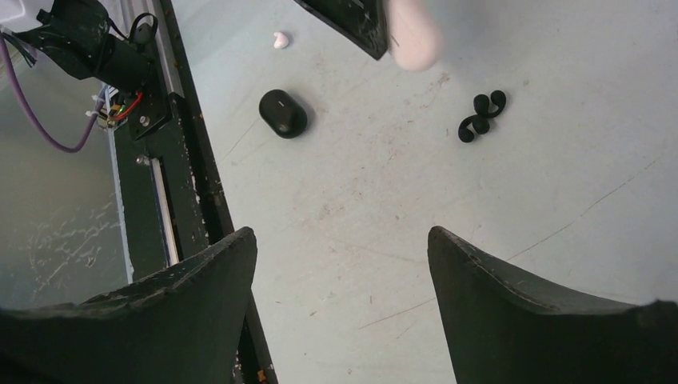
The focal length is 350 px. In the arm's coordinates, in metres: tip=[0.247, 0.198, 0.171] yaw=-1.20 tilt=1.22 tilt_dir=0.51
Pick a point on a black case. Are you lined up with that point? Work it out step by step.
Black case: at (282, 112)
Going straight down, the gripper lands at: (414, 267)
Gap right in the image ≈ -0.122 m
Gap up in the image ≈ 0.164 m
Image right, in the arm's axes = (cos(yaw), sin(yaw)) = (cos(-1.20), sin(-1.20)) = (0.362, -0.932)
Image up, in the arm's axes = (-sin(yaw), cos(yaw)) = (0.932, 0.362)
Move = gap right × image right + gap up × image up = -0.122 × (0.362, -0.932) + 0.164 × (0.932, 0.362) = (0.109, 0.173) m
New position = tip + move = (0.247, 0.198) + (0.109, 0.173) = (0.356, 0.371) m
Distance to move = √(0.109² + 0.173²) = 0.204 m
Lined up (within 0.02 m)? 0.204 ≥ 0.02, so no
